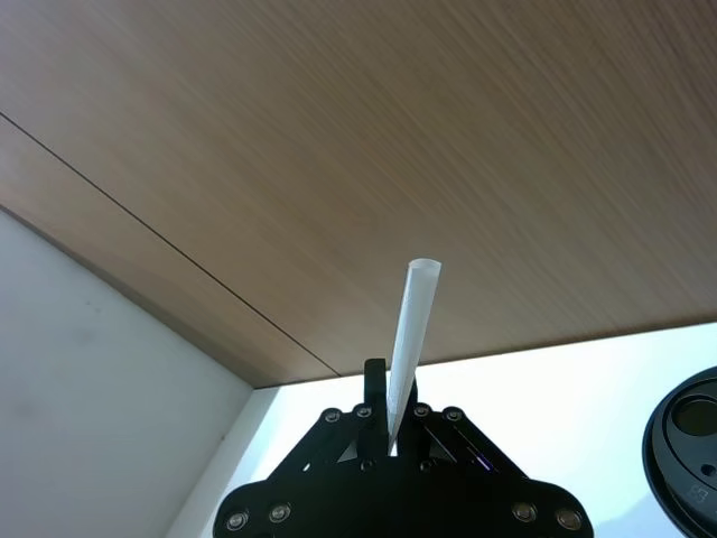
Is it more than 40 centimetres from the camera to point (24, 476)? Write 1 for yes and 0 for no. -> 1
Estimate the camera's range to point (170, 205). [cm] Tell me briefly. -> About 53.1 centimetres from the camera.
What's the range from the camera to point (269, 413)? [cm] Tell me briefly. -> Looks like 84.6 centimetres.
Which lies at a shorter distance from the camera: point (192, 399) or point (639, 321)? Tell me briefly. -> The closer one is point (639, 321).
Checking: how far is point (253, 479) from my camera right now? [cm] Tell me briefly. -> Roughly 71.5 centimetres from the viewpoint.
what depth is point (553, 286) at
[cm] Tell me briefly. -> It's roughly 37.0 centimetres from the lens.
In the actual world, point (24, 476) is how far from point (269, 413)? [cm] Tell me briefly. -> roughly 40.8 centimetres
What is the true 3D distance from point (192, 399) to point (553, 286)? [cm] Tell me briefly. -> About 77.9 centimetres.
